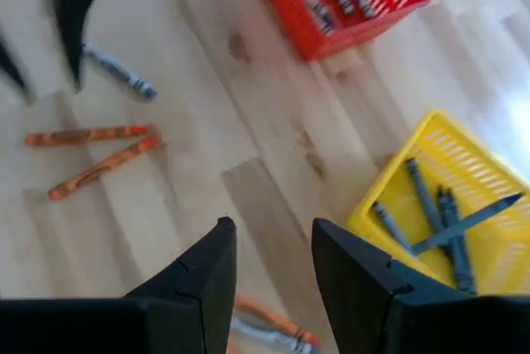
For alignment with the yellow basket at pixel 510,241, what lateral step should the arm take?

Right by 22.1cm

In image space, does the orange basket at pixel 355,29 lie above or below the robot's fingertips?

Above

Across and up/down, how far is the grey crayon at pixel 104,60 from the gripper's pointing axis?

Left by 13.5cm, then up by 5.5cm

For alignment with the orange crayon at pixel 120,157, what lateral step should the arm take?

Left by 11.5cm

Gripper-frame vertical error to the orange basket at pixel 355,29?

Up by 7.8cm

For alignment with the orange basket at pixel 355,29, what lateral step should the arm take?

Right by 7.4cm

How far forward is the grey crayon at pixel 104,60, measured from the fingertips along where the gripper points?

19.1cm

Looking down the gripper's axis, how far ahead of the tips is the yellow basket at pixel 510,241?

14.6cm

